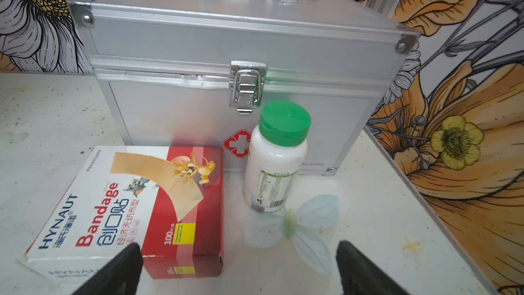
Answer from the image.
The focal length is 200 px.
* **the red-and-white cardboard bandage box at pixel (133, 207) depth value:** 0.158 meters.
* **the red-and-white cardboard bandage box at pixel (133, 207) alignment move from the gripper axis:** Left by 0.086 meters; down by 0.029 meters.
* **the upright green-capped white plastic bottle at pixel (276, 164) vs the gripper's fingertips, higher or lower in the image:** Higher.
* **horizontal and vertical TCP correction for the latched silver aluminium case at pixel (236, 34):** Left by 0.003 meters; up by 0.087 meters.
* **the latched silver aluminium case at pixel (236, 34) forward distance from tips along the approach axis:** 0.099 meters.
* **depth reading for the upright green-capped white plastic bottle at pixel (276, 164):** 0.158 meters.
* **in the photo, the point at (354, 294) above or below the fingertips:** Below.
